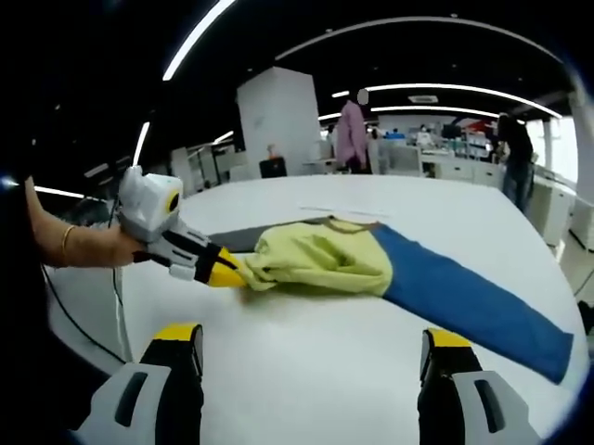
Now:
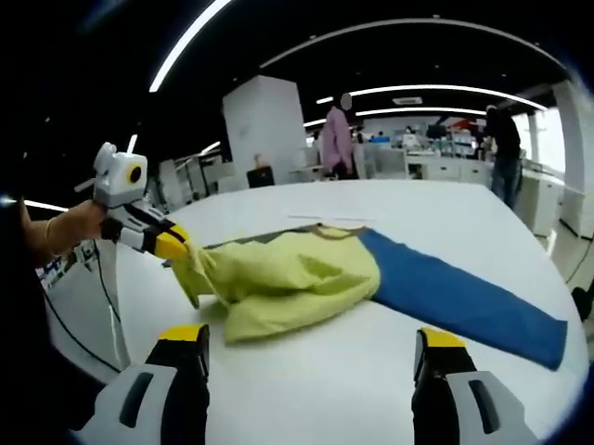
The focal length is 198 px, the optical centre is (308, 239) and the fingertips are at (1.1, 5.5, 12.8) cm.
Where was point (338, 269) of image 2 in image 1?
[350, 264]
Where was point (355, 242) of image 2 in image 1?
[367, 237]
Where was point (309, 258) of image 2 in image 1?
[321, 251]
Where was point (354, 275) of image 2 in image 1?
[366, 271]
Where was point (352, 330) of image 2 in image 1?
[361, 327]
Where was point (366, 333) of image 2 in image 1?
[374, 331]
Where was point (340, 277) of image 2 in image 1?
[352, 272]
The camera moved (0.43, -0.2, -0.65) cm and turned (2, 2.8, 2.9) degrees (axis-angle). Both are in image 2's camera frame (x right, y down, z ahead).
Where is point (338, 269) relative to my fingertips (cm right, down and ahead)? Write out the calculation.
In image 1: (350, 264)
Lens distortion: small
Corrected for the turn = (350, 264) rotated by (-2, -2.8, -2.9) degrees = (342, 269)
Disparity in x = 342 - 338 = 4 px, too small to triangulate
Depth by eye: about 26.8 cm
Right of the camera = (x - centre x) * depth / focal length = (338 - 308) * 26.8 / 198 = 4.1 cm
Down from the camera = (y - centre y) * depth / focal length = (269 - 239) * 26.8 / 198 = 4.1 cm
Offset = (right, down, depth) - fingertips = (4.1, 4.1, 26.8) - (1.1, 5.5, 12.8) = (3.0, -1.4, 14.0) cm
Would closing now pinch that exact spot? no
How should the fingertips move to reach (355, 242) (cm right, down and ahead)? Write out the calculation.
In image 1: (367, 237)
Lens distortion: small
Corrected for the turn = (367, 237) rotated by (-2, -2.8, -2.9) degrees = (357, 241)
Disparity in x = 357 - 355 = 2 px, too small to triangulate
Depth by eye: about 37.2 cm
Right of the camera: about 9.0 cm
Down from the camera: about 0.6 cm
Offset = (right, down, depth) - fingertips = (9.0, 0.6, 37.2) - (1.1, 5.5, 12.8) = (7.9, -4.9, 24.4) cm
Would closing now pinch that exact spot? no
